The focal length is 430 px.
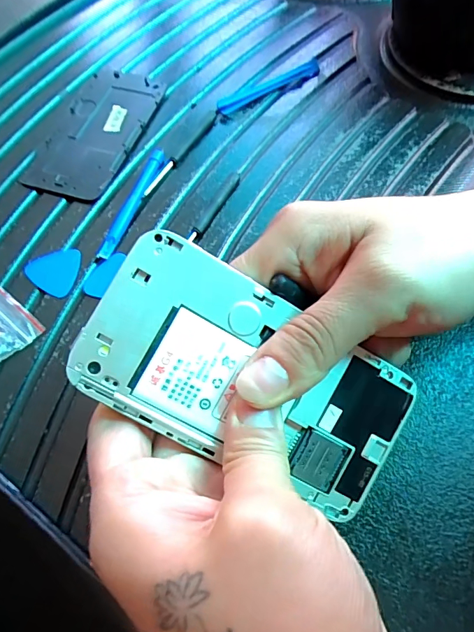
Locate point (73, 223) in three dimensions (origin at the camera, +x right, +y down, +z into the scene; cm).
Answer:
(-10.0, -5.6, 26.5)

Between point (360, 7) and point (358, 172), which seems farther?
point (360, 7)

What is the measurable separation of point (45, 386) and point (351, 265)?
16.6 centimetres

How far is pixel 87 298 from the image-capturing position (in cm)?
24.0

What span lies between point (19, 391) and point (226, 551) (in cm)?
16.2

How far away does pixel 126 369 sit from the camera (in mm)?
144

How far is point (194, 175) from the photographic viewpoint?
0.910 feet

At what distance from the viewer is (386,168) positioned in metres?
0.27

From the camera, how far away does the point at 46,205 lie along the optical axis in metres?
0.28

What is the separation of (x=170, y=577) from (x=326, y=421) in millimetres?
78

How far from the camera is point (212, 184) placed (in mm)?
273

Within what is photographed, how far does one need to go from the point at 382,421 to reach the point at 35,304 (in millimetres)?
191

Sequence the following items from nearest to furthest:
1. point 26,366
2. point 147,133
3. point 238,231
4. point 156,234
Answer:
point 156,234
point 26,366
point 238,231
point 147,133

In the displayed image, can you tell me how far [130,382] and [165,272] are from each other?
0.128ft

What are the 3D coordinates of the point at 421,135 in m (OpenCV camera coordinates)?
(0.120, -0.117, 0.283)

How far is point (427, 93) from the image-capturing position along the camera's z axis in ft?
1.01

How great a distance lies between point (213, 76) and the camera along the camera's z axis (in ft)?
1.09

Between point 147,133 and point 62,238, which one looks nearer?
point 62,238

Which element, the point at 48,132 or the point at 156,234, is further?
the point at 48,132

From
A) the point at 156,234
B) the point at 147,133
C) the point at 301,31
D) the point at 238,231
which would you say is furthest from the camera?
the point at 301,31

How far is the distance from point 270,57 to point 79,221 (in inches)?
7.73

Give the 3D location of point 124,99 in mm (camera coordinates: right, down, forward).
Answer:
(-80, -153, 312)

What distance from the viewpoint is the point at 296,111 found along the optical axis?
301mm
